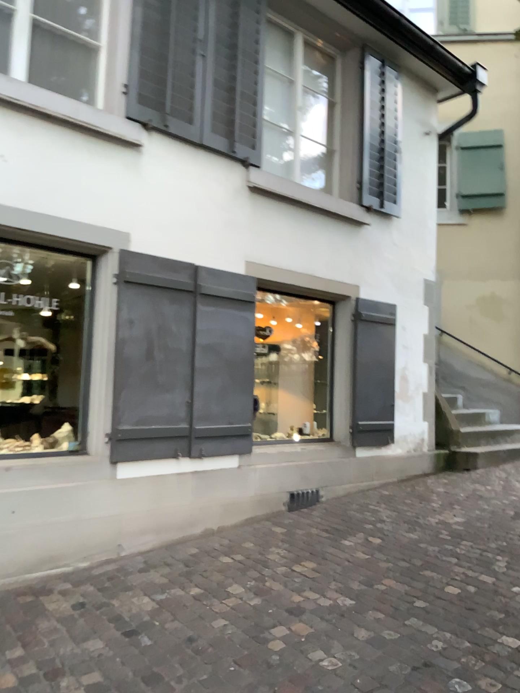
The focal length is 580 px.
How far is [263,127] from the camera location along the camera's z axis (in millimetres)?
4941

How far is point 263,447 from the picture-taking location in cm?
498

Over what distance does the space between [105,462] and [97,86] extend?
8.65ft

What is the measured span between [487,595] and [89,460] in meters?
2.55

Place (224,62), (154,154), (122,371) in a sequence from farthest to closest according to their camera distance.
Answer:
(224,62) > (154,154) > (122,371)

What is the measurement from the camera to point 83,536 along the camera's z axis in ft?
12.2

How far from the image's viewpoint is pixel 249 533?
430 centimetres

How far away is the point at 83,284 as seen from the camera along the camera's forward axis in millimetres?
4102

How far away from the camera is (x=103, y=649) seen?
2.71 meters

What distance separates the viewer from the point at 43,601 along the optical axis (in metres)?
3.22

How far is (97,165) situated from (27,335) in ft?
4.10

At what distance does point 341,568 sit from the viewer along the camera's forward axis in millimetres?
3662

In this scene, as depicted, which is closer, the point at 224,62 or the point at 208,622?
the point at 208,622

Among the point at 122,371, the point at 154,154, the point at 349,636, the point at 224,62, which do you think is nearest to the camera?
the point at 349,636

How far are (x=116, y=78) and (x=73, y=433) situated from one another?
8.12 feet

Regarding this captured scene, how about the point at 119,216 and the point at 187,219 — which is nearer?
the point at 119,216

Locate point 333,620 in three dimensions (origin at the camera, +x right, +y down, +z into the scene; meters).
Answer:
(0.38, 1.46, 3.01)

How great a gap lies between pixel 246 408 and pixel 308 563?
137 centimetres

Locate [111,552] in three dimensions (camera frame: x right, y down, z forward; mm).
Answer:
(-981, 1416, 3852)

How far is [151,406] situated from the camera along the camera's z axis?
13.4ft

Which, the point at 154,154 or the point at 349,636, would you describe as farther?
the point at 154,154

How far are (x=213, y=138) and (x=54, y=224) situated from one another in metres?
1.53

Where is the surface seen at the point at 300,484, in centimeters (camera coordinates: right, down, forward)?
(36, 125, 498)
